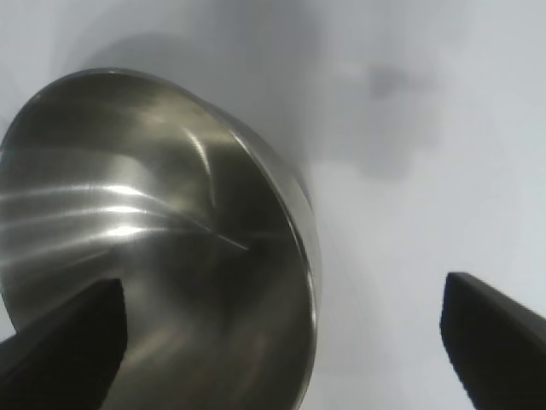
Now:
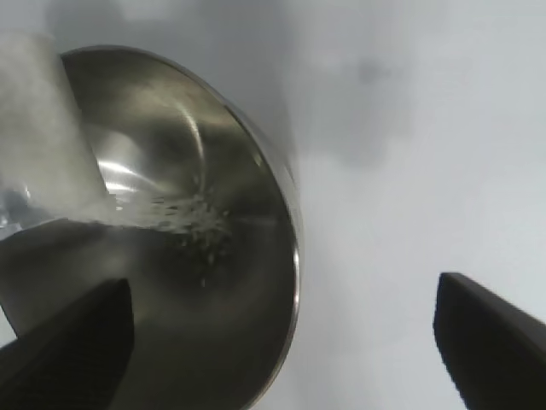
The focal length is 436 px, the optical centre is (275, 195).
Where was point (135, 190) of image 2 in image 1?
[144, 210]
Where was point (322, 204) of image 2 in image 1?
[337, 216]
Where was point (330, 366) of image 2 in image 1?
[356, 382]
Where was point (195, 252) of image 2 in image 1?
[210, 271]
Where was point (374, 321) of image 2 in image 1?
[399, 336]
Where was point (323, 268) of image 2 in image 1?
[343, 283]
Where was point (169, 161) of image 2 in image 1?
[177, 179]
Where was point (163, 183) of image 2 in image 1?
[173, 202]
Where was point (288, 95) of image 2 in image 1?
[294, 104]
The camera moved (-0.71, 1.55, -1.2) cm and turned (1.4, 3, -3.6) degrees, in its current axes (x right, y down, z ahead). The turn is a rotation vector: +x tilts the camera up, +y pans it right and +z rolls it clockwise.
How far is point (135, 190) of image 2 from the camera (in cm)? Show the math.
Same point in image 1: (144, 210)
Lens distortion: small
Corrected for the turn = (144, 210) rotated by (-1.4, -3, 3.6) degrees = (118, 212)
Parallax in y = 212 - 190 = 22 px
Pixels from centre = 212 - 195 = 17 px
Depth = (focal length * move down - pixels from centre * move ahead) / parallax = (436 * 1.55 - 17 * (-1.2)) / 22 = (675.8 - (-20.4)) / 22 = 696.2 / 22 = 31.6 cm
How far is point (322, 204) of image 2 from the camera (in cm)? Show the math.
Same point in image 1: (337, 216)
Lens distortion: small
Corrected for the turn = (337, 216) rotated by (-1.4, -3, 3.6) degrees = (312, 230)
Parallax in y = 230 - 204 = 26 px
Pixels from centre = 230 - 195 = 35 px
Depth = (focal length * move down - pixels from centre * move ahead) / parallax = (436 * 1.55 - 35 * (-1.2)) / 26 = (675.8 - (-42)) / 26 = 717.8 / 26 = 27.6 cm
